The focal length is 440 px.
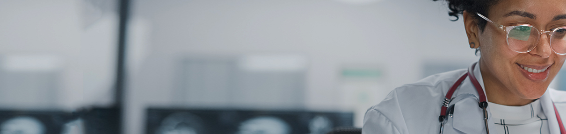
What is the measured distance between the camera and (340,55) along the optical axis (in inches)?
110

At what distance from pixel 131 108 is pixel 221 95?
55 cm

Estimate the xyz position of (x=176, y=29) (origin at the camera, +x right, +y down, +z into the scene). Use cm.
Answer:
(-66, -24, 286)

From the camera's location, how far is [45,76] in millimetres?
2927

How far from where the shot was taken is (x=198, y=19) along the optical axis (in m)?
2.85

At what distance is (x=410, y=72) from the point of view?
2.80 m

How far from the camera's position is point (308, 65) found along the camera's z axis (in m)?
2.82

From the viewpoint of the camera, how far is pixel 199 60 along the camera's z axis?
9.30 feet

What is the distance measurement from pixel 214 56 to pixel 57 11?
104 centimetres

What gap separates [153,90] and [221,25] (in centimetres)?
59

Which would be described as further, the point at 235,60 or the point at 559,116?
the point at 235,60

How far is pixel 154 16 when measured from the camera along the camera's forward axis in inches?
113

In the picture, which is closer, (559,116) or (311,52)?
(559,116)

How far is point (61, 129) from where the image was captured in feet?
9.26

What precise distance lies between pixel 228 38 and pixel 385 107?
206 centimetres

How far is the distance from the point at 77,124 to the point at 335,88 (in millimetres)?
1444

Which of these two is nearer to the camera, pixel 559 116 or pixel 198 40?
pixel 559 116

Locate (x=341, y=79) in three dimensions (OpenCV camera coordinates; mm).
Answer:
(379, 81, 2800)

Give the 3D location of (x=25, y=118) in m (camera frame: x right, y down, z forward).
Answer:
(-1.54, 0.31, 2.83)

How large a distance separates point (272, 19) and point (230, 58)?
36 centimetres

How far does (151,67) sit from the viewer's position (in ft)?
9.39
